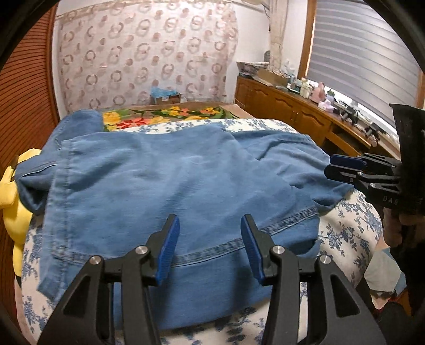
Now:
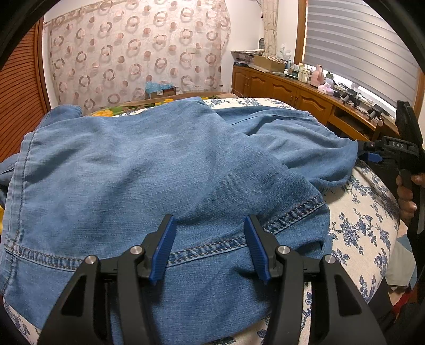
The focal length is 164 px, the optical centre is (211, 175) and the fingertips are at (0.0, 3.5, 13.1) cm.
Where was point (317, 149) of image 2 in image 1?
[313, 173]
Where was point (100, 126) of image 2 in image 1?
[140, 144]
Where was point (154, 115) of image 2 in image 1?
[184, 136]
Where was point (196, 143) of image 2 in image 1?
[223, 166]
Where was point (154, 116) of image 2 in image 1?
[184, 137]
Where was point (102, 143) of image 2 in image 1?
[146, 160]
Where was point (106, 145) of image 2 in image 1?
[149, 163]
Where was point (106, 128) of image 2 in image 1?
[147, 146]
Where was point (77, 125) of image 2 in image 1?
[116, 139]
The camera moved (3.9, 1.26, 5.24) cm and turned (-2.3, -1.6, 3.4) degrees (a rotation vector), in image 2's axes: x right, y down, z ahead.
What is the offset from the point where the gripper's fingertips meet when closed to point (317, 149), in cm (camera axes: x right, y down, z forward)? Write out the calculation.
Match in image 1: (313, 173)
Lens distortion: too large to triangulate
Depth ≈ 19.3 cm
Right of the camera ≈ 14.9 cm
Down from the camera ≈ -3.7 cm
Offset = (right, down, depth) − fingertips = (14.9, -3.7, 19.3) − (0.0, 3.5, 13.1) = (14.9, -7.2, 6.2) cm
Is that point where the fingertips would close? no
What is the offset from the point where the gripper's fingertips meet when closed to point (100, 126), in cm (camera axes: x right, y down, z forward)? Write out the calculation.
Match in image 1: (140, 144)
Lens distortion: too large to triangulate
Depth ≈ 16.2 cm
Right of the camera ≈ -13.8 cm
Down from the camera ≈ -6.1 cm
Offset = (right, down, depth) − fingertips = (-13.8, -6.1, 16.2) − (0.0, 3.5, 13.1) = (-13.8, -9.6, 3.1) cm
Is that point where the fingertips would close? no
